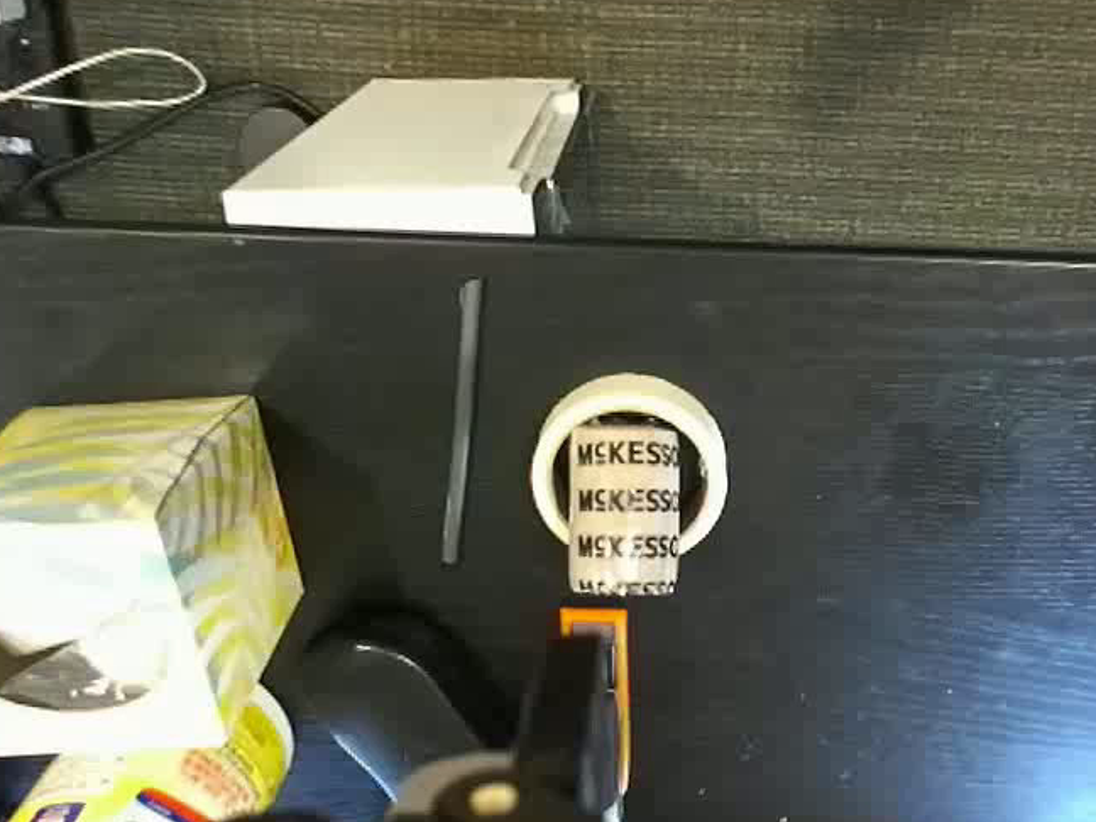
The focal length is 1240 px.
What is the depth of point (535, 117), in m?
1.043
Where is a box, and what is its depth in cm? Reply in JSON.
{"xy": [95, 552], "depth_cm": 49.6}
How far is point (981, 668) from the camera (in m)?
0.688
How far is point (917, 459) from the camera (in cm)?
62.4
